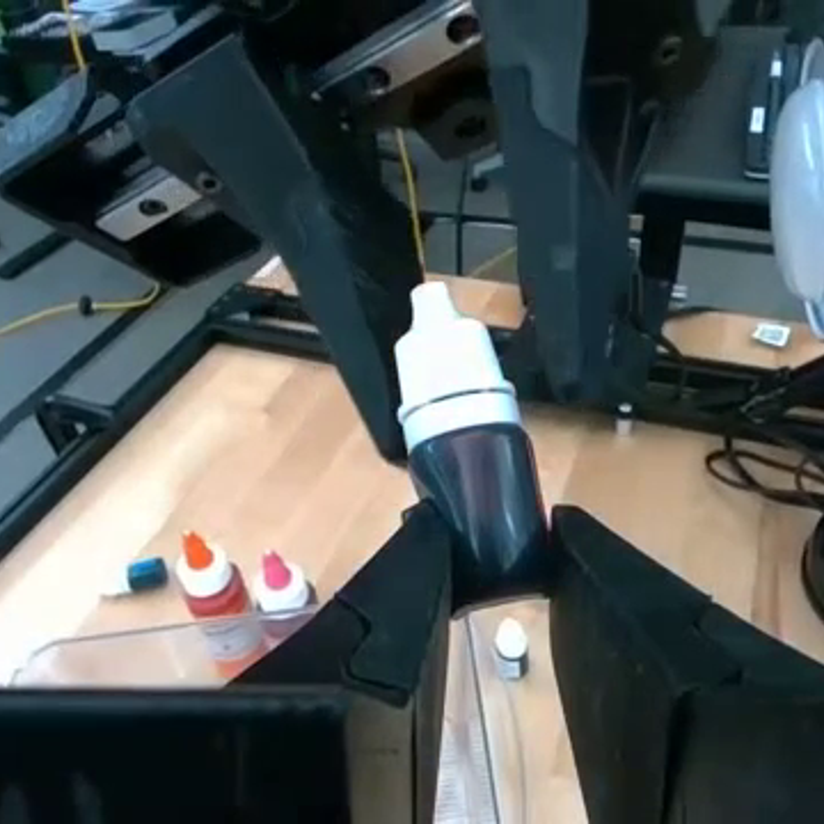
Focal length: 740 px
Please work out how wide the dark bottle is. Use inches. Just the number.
0.7
